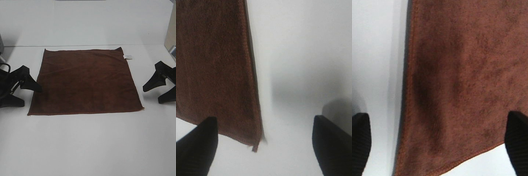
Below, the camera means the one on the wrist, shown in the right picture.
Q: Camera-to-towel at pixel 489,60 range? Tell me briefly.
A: About 7.5 in from the camera.
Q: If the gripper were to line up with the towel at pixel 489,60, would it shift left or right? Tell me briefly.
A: The towel at pixel 489,60? right.
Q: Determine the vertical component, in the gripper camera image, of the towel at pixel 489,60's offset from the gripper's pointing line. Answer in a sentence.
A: I'd say 0.5 in up.
